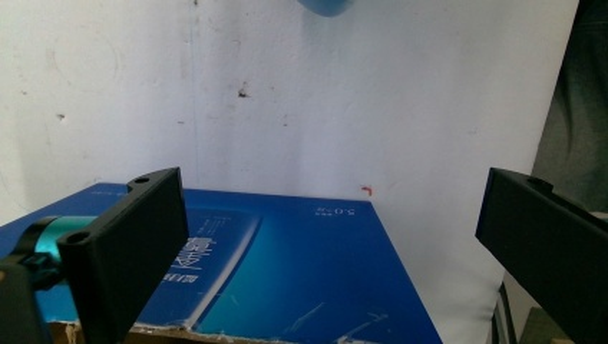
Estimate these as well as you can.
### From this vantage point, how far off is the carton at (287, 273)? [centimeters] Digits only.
16.4

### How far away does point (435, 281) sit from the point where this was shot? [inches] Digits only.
11.7

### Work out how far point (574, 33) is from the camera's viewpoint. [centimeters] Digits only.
38.4

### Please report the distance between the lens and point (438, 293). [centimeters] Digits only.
30.1

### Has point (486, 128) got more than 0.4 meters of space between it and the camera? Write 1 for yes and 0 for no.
0

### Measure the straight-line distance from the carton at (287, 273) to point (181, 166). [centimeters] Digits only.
15.3

